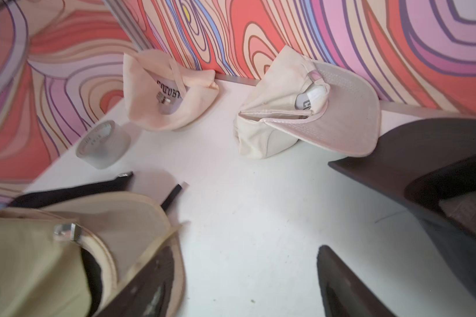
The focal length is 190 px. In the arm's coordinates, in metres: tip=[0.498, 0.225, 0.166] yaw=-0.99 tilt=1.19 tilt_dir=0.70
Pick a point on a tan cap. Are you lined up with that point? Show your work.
Tan cap: pixel (313, 114)
Spot straight below the gripper: (289, 294)
Gap right in the picture ≈ 0.066 m
Gap up in the picture ≈ 0.190 m
Picture right, in the arm's axes = (cos(yaw), sin(yaw)) = (cos(-0.99), sin(-0.99)) = (0.549, -0.836)
Picture up, in the arm's axes = (-sin(yaw), cos(yaw)) = (0.836, 0.549)
Move = gap right × picture right + gap up × picture up = 0.066 × (0.549, -0.836) + 0.190 × (0.836, 0.549) = (0.195, 0.049) m
New position = tip + move = (0.498, 0.225) + (0.195, 0.049) = (0.693, 0.274) m
Length of the move = √(0.195² + 0.049²) = 0.201 m
Lined up (within 0.02 m)? 0.201 ≥ 0.02, so no
